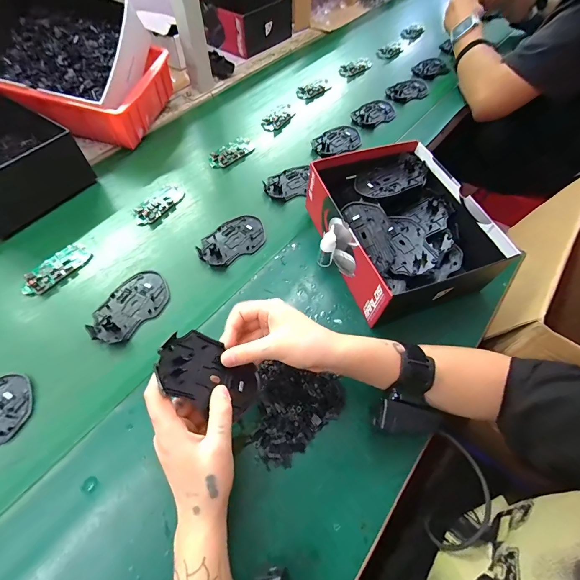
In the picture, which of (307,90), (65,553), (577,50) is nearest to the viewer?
(65,553)

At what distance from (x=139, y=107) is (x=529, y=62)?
2.649 feet

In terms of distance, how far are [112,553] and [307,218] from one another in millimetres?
477

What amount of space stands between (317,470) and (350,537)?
6.6cm

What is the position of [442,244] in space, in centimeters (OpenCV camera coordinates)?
(22.7, -6.8, 47.4)

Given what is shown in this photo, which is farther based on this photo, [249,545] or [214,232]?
[214,232]

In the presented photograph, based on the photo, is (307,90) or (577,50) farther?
(307,90)

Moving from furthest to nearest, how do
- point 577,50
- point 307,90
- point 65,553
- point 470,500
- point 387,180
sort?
point 307,90, point 577,50, point 387,180, point 470,500, point 65,553

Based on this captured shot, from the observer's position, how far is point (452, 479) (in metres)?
0.418

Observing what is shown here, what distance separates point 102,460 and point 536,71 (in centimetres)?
103.5

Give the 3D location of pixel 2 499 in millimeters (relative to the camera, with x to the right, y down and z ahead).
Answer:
(-290, 211, 321)

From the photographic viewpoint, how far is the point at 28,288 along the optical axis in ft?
1.468

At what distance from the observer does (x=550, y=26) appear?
0.575 metres

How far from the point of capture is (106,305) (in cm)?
43.7

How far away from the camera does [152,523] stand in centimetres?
31.6

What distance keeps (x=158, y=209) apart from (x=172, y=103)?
33.0 centimetres

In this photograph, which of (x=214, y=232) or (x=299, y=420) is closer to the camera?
(x=299, y=420)

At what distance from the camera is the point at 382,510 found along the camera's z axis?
0.334 m

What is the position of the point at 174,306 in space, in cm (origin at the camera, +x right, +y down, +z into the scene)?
(-16.1, 2.3, 44.4)

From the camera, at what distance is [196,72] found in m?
0.689

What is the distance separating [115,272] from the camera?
18.51 inches

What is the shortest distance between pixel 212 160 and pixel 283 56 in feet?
1.471

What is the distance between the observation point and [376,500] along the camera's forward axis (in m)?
0.337
